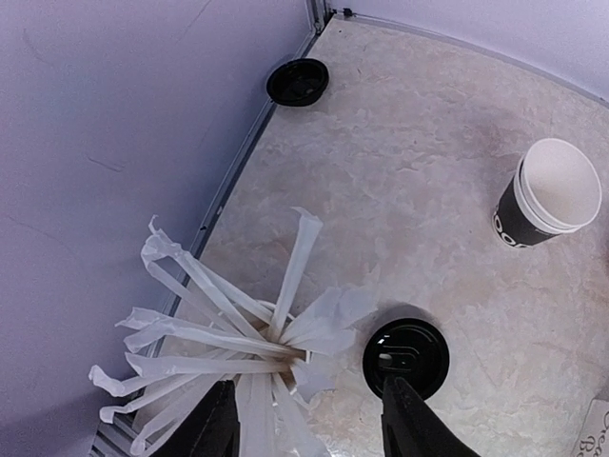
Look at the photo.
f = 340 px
Estimate how far from the lens the spot at pixel 446,145 is. Use centimeters.
39.7
Which is at less depth: the spot at pixel 491,206 or the spot at pixel 212,169?
spot at pixel 491,206
distance the spot at pixel 491,206 and the spot at pixel 44,350
Use centimeters.
52.1
